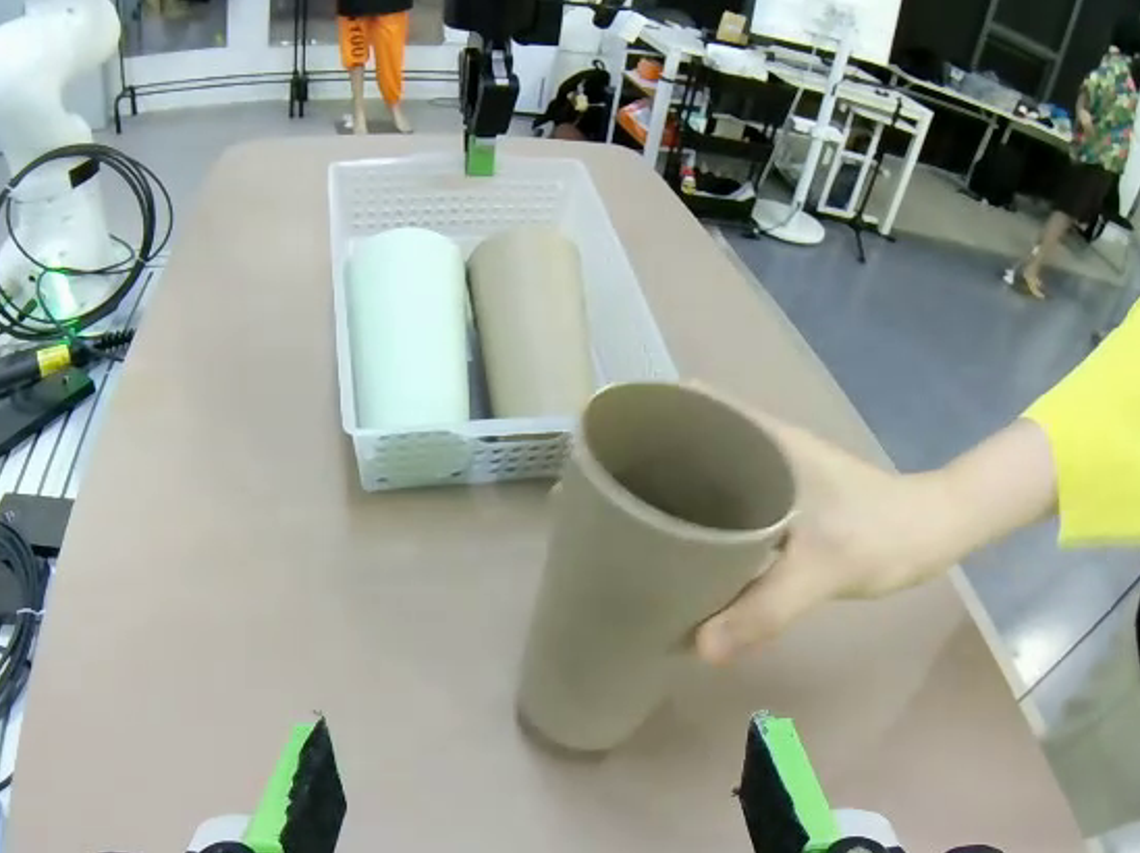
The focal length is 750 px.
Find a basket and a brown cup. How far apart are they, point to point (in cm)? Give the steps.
Basket: pixel (424, 191), depth ≈ 56.7 cm
Brown cup: pixel (617, 565), depth ≈ 25.1 cm
Offset in the image plane ≈ 30.8 cm
Depth offset = 56.7 - 25.1 = 31.6 cm
Distance = √(offset in the image plane² + depth offset²) = √(30.8² + 31.6²) = 44.1 cm
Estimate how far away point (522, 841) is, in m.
0.332
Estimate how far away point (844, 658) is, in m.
0.430
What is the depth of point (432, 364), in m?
0.442
